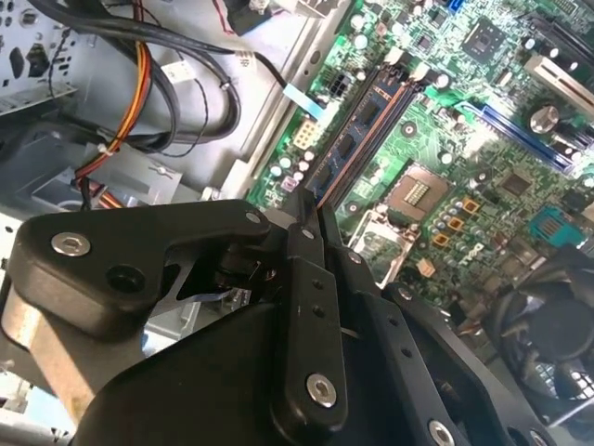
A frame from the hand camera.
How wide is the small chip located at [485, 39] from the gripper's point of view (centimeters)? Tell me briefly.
Probably around 2.3 cm.
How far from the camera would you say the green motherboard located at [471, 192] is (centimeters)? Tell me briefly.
Maybe 29.9 cm.
